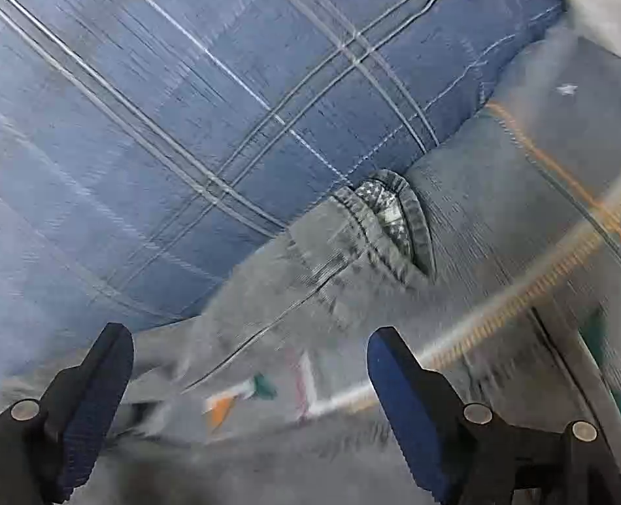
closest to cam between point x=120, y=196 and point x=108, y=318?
point x=120, y=196

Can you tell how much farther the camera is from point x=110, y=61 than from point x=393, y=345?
6 inches

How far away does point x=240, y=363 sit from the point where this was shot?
12 inches

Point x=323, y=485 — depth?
9 inches

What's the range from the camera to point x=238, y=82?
11 inches

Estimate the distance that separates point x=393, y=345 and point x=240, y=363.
9 inches

